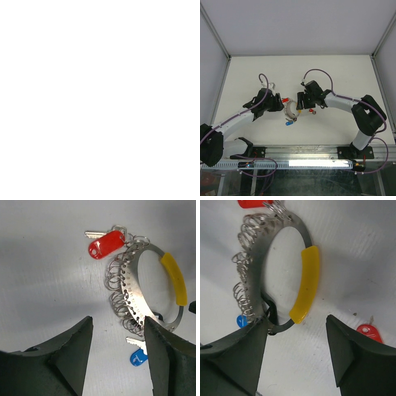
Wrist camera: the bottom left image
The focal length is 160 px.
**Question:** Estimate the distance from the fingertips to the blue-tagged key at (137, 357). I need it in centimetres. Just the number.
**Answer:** 11.2

